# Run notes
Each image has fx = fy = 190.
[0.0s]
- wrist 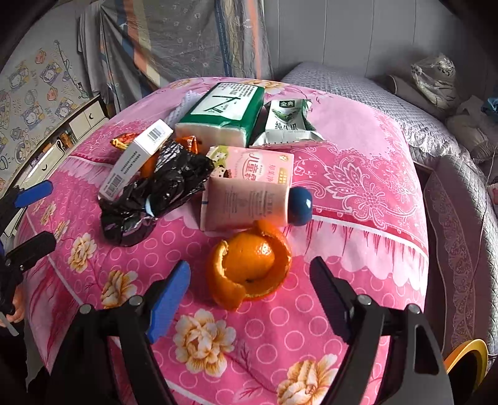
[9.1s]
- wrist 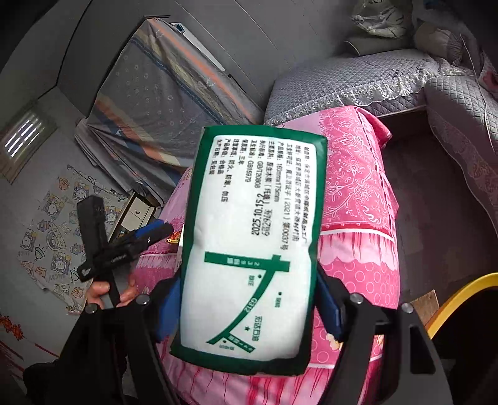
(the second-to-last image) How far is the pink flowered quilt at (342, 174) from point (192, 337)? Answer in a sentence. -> I'd say 8.7 in.
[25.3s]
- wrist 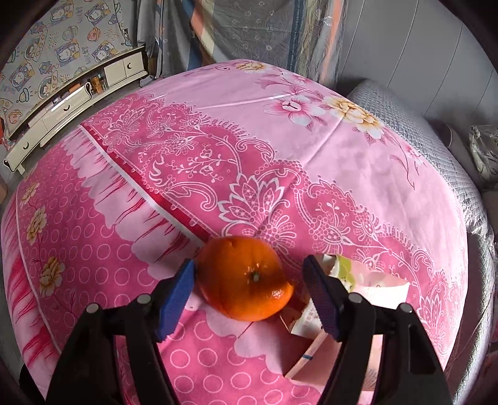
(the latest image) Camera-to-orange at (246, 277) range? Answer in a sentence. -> That's 4.1 in.
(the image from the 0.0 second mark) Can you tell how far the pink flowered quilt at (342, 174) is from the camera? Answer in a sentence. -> I'd estimate 7.9 in.
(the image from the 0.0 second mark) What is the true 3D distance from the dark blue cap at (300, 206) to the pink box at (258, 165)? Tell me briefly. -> Close to 2.6 in.
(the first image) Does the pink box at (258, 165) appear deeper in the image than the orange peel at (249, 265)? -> yes
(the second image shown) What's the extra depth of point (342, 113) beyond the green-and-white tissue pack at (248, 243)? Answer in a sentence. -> It's 12.7 in farther away.
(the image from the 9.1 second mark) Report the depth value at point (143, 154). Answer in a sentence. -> That's 70.8 in.
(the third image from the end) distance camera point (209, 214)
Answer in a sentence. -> The camera is 6.9 in from point (209, 214).
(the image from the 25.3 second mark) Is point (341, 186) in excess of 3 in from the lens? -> yes
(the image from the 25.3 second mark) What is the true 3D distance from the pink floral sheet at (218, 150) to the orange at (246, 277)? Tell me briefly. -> About 5.7 in.
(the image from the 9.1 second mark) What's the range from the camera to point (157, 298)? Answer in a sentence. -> It's roughly 3.1 in from the lens.
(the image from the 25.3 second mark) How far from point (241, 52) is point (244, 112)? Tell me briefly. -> Roughly 49.9 in.
